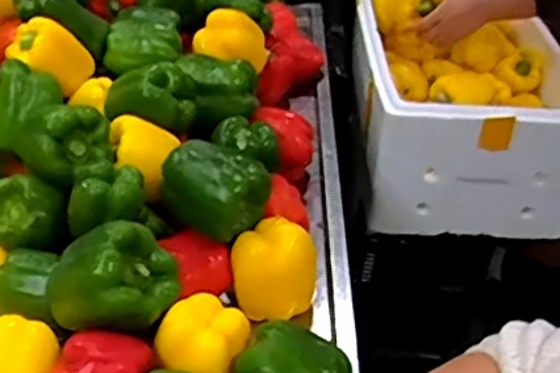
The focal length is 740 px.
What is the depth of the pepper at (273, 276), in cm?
80.6
